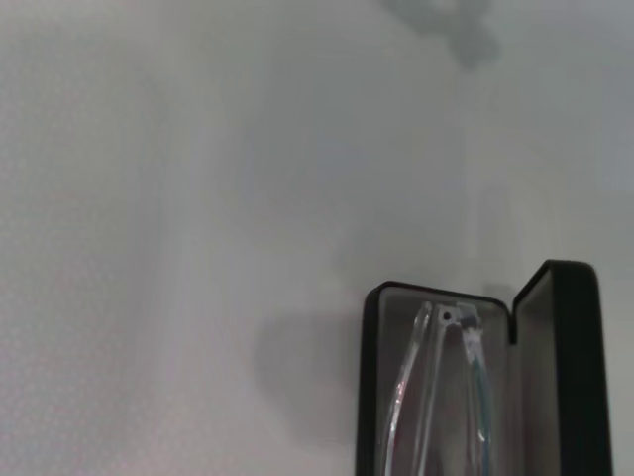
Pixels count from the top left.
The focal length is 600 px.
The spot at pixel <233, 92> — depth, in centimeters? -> approximately 25.8 centimeters
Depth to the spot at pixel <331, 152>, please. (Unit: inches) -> approximately 10.4 inches
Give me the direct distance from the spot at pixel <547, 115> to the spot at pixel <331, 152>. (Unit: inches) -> approximately 5.1 inches
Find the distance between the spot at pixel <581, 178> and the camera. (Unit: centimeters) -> approximately 31.3 centimeters
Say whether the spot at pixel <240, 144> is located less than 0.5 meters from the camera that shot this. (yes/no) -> yes
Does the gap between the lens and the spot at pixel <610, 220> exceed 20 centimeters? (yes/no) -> yes
